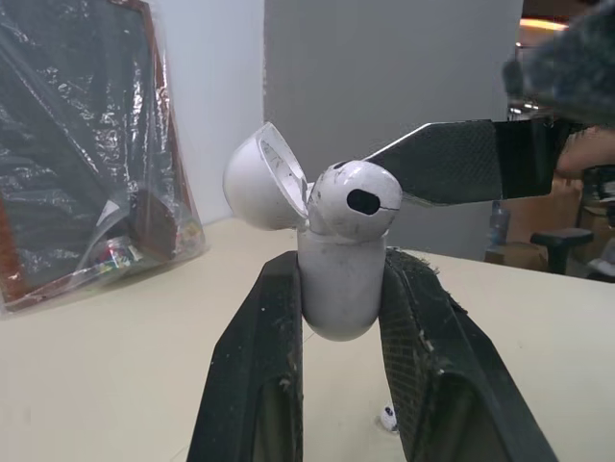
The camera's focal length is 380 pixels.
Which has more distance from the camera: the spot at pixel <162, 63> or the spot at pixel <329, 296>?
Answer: the spot at pixel <162, 63>
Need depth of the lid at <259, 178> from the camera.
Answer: around 3 inches
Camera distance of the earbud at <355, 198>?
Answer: around 3 inches
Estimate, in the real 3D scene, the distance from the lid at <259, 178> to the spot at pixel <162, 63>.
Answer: around 25 inches
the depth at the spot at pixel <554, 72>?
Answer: around 3 inches
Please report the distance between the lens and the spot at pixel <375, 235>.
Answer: around 3 inches
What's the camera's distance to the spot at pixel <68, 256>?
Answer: around 19 inches
